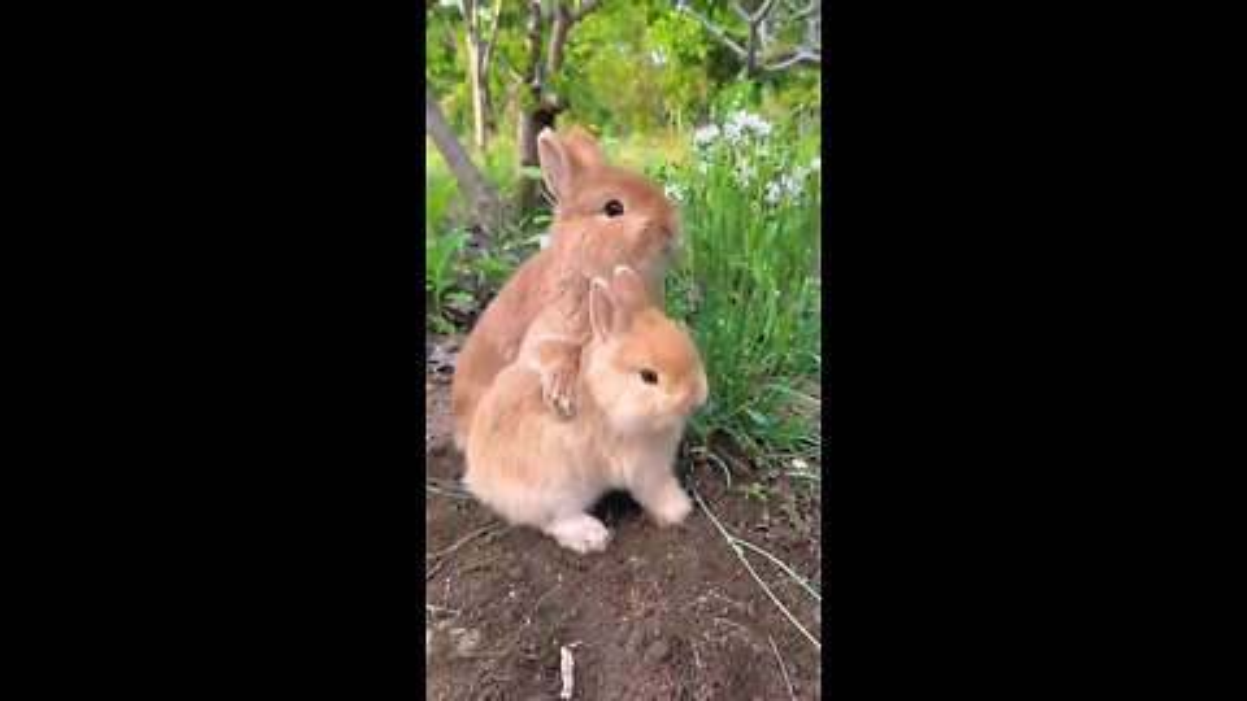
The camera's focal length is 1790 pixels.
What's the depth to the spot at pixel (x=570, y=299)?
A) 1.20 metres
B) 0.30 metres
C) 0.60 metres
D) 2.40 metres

A

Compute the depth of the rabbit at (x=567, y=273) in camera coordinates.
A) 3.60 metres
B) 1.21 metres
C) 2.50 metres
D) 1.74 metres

B

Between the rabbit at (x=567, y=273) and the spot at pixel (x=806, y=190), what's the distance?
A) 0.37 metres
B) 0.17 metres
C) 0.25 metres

B

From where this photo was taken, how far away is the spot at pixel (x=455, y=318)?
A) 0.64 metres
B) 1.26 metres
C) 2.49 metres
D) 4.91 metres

B

